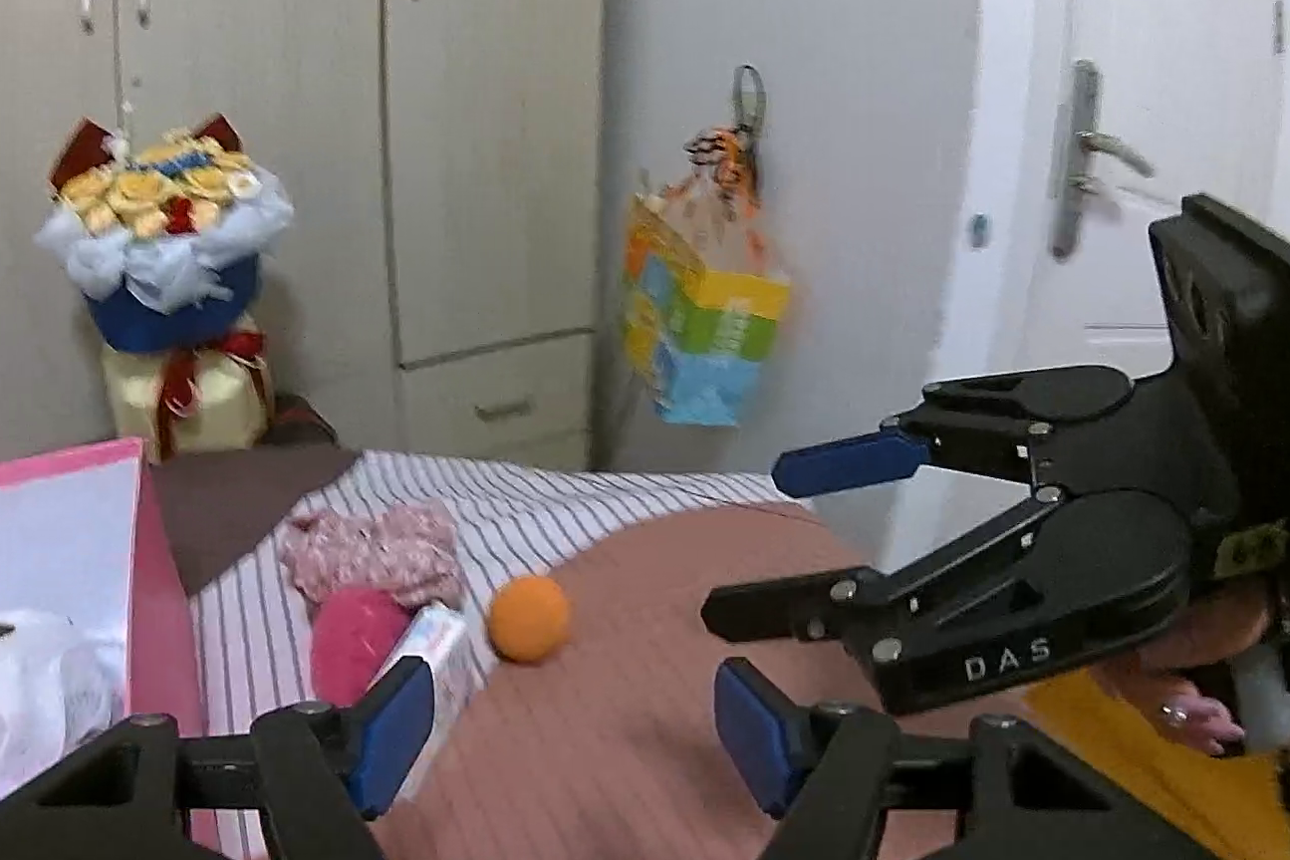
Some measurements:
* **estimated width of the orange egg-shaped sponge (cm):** 4.0
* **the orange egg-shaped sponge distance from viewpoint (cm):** 34.7
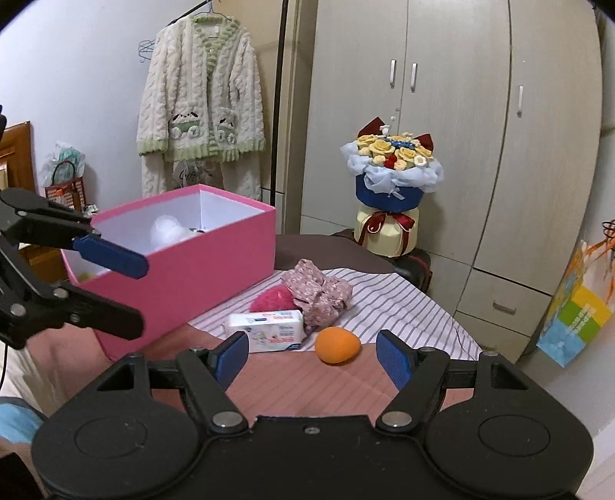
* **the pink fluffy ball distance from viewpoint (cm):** 32.3
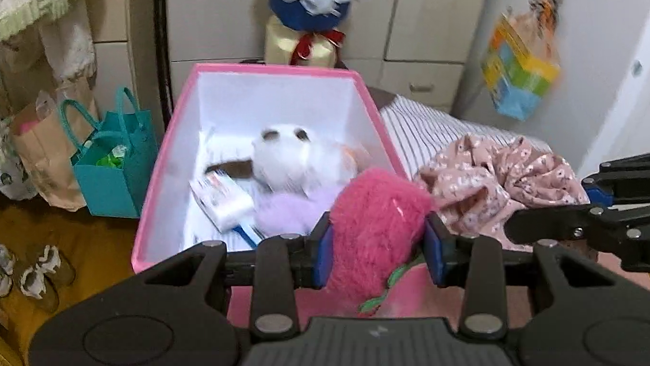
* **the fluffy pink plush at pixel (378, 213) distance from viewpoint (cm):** 13.1
